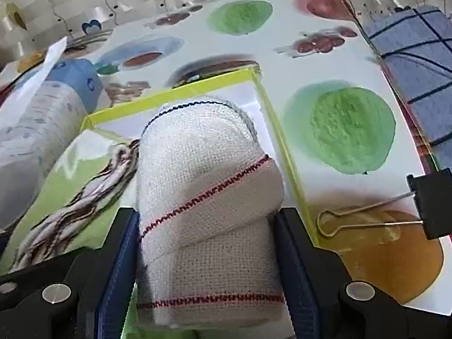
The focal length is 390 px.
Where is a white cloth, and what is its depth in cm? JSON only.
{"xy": [207, 183], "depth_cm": 11.0}
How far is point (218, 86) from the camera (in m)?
0.32
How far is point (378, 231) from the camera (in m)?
0.20
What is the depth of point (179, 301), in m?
0.10
